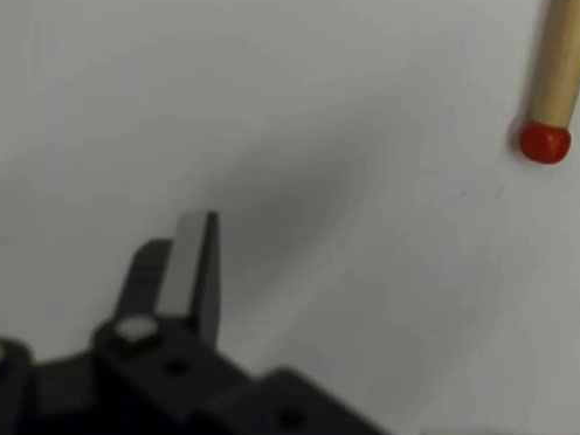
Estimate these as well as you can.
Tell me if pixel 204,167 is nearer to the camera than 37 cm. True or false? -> True
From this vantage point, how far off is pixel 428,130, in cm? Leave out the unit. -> 25.1
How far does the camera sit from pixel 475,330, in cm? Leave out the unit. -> 28.0
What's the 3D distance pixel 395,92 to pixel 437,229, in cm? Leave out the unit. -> 4.6
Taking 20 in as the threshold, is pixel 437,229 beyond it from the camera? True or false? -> False
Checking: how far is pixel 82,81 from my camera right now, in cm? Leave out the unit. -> 22.7
